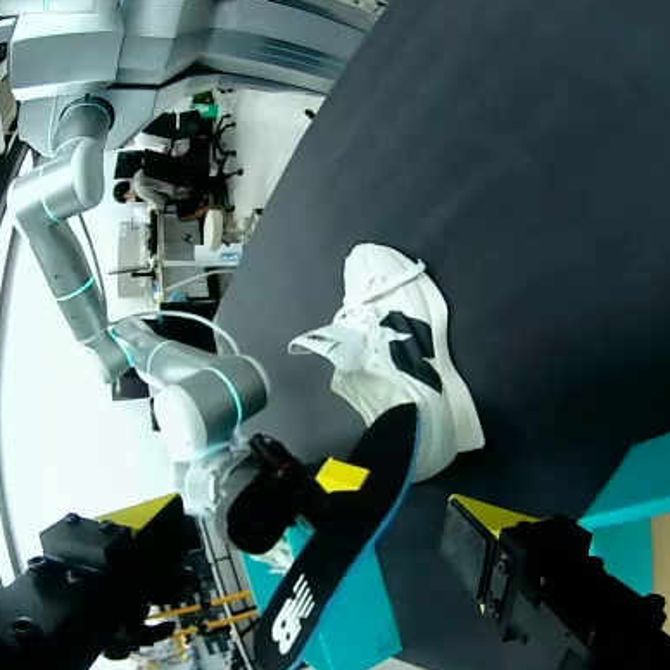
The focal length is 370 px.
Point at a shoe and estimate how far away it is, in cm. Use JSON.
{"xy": [385, 347], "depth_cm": 36.0}
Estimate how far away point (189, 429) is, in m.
0.43
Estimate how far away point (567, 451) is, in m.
0.27
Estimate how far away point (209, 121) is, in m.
3.53
